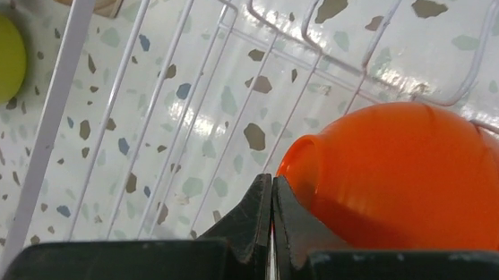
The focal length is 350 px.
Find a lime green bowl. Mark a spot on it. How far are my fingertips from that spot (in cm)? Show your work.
Where the fingertips would meet: pixel (271, 183), depth ≈ 14.9 cm
Lime green bowl: pixel (4, 56), depth ≈ 31.4 cm
Ahead = object depth - fingertip depth = 31.4 - 14.9 = 16.5 cm
Right of the fingertips ≈ -24.3 cm
Down from the fingertips ≈ -9.4 cm
Distance = sqrt(ahead^2 + right^2 + down^2) = sqrt(16.5^2 + (-24.3)^2 + (-9.4)^2) = 30.8 cm
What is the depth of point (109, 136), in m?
0.32
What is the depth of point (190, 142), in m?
0.28
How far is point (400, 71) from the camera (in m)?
0.21
